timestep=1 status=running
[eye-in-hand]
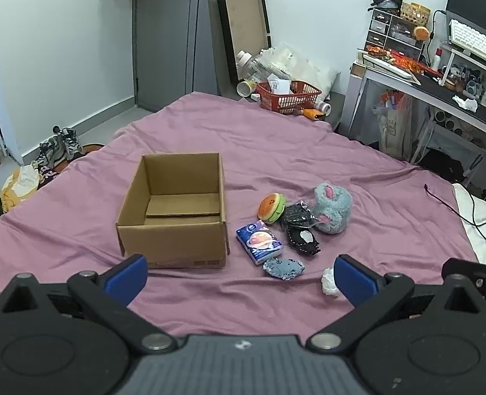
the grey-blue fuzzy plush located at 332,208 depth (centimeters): 49
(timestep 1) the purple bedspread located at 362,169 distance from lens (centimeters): 70
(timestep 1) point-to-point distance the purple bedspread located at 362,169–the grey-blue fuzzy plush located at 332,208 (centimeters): 27
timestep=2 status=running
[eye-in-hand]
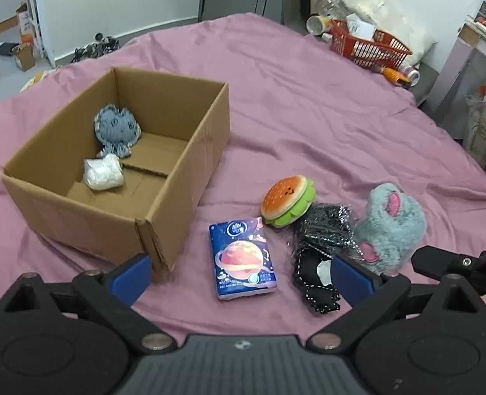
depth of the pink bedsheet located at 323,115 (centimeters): 43
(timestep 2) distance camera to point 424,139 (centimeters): 44
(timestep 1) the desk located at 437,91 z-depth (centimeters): 69
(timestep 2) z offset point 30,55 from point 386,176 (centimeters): 76
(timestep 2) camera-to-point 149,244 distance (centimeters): 19
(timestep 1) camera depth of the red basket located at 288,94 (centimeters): 87
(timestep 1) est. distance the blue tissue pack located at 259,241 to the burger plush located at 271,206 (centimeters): 7
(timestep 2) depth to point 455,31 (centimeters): 65
